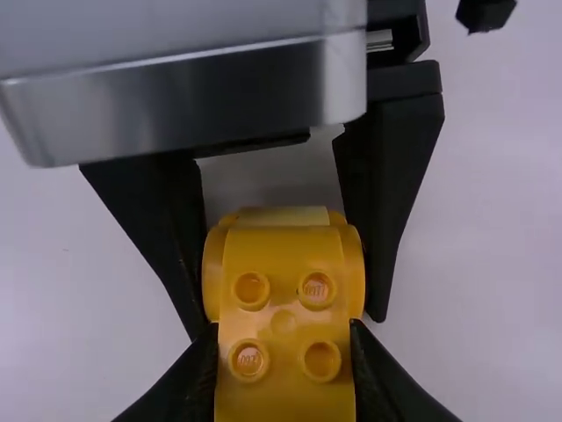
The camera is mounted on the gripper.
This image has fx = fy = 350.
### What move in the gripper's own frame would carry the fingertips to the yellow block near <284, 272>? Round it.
0 centimetres left, then 2 centimetres up, then 0 centimetres forward

